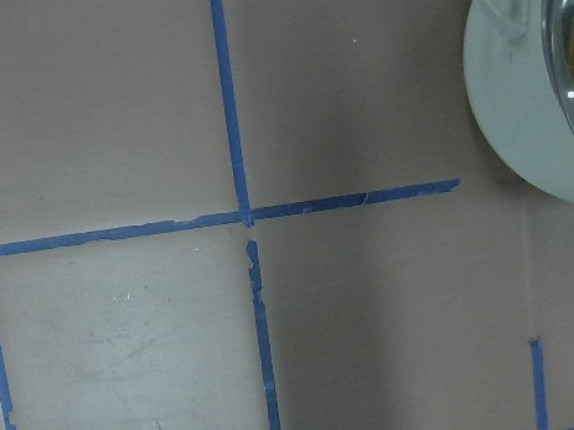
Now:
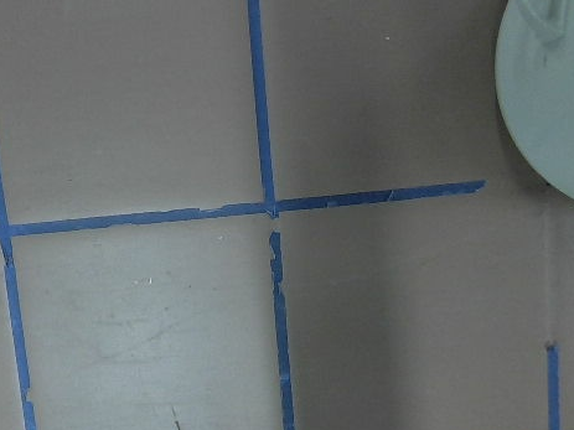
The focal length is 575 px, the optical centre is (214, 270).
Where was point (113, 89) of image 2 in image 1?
[80, 105]
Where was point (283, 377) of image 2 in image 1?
[267, 386]
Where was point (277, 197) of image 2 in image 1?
[251, 206]
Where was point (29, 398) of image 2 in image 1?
[11, 420]
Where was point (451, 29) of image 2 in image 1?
[418, 28]
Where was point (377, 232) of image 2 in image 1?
[354, 236]
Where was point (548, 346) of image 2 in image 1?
[532, 342]
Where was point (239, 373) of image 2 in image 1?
[224, 385]
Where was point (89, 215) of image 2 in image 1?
[63, 232]
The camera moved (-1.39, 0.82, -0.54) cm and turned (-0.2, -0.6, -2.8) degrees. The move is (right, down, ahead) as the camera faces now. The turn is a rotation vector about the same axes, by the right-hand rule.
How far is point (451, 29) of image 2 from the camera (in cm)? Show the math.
In image 1: (418, 28)
Lens distortion: small
With the camera's turn undone = (418, 28) rotated by (0.2, 0.6, 2.8) degrees = (437, 35)
Shift in x = 437 - 451 = -14 px
Pixels from centre = 437 - 214 = 223 px
Depth = (focal length × move right - pixels from centre × move ahead) / shift = (575 × (-1.39) - 223 × (-0.54)) / (-14) = (-799.25 - (-120.42)) / (-14) = -678.83 / (-14) = 48.5 cm
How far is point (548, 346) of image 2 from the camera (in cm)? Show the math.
In image 1: (532, 342)
Lens distortion: small
With the camera's turn undone = (532, 342) rotated by (0.2, 0.6, 2.8) degrees = (536, 356)
Shift in x = 536 - 548 = -12 px
Pixels from centre = 536 - 214 = 322 px
Depth = (focal length × move right - pixels from centre × move ahead) / shift = (575 × (-1.39) - 322 × (-0.54)) / (-12) = (-799.25 - (-173.88)) / (-12) = -625.37 / (-12) = 52.1 cm
